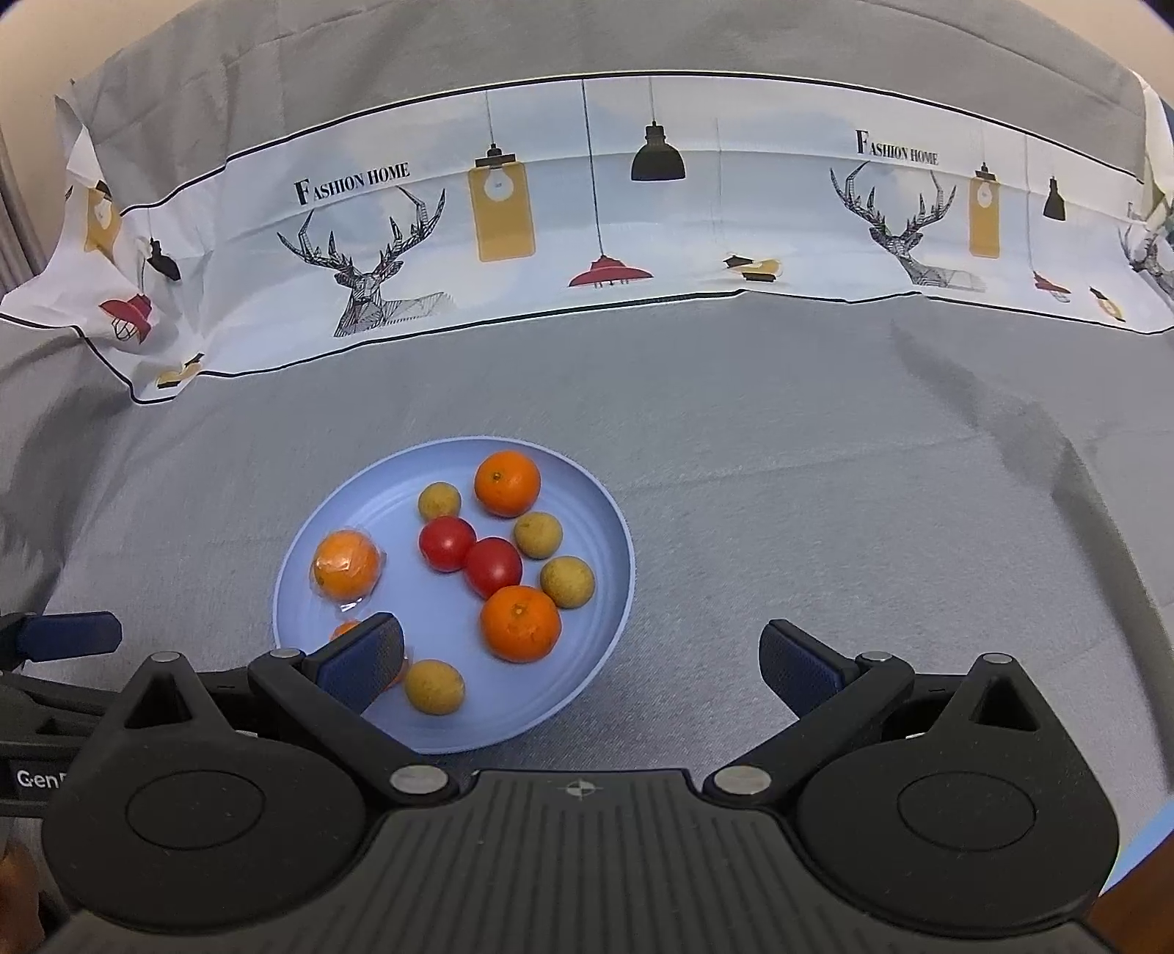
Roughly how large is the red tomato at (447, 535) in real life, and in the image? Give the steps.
Physical span: about 3.1 cm
Edge pixels: (431, 566), (458, 518)
Span in pixels = sqrt((458 - 431)^2 + (566 - 518)^2) = 55 px
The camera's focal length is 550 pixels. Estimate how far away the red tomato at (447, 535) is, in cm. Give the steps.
Distance from the camera = focal length * physical span / span in pixels = 550 * 3.1 / 55 = 31.0 cm
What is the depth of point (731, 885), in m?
0.041
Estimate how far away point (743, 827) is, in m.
0.049
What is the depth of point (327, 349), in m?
0.473
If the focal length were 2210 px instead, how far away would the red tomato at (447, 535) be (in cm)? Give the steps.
Distance from the camera = focal length * physical span / span in pixels = 2210 * 3.1 / 55 = 124.6 cm
